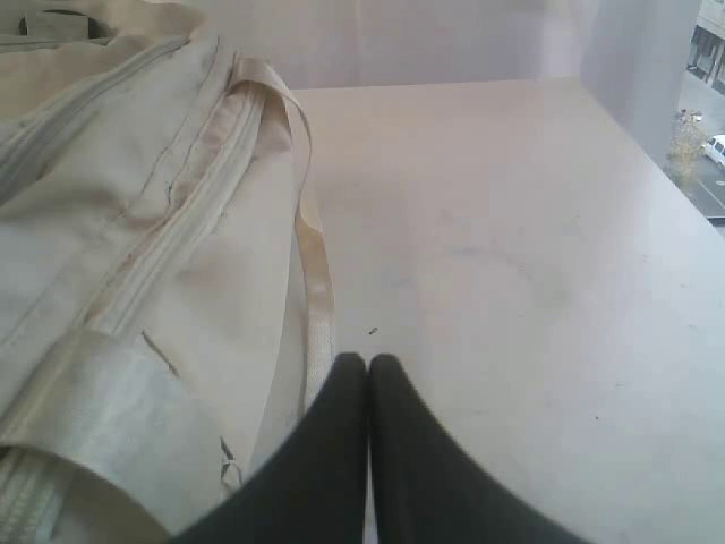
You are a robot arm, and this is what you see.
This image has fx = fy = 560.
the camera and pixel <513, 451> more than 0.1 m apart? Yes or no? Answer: Yes
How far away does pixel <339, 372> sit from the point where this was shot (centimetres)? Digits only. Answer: 10.4
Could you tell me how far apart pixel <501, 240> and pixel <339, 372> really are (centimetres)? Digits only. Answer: 34.3
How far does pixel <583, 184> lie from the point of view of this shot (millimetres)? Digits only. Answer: 492
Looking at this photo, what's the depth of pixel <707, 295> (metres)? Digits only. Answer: 0.371
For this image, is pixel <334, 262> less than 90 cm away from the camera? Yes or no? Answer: Yes
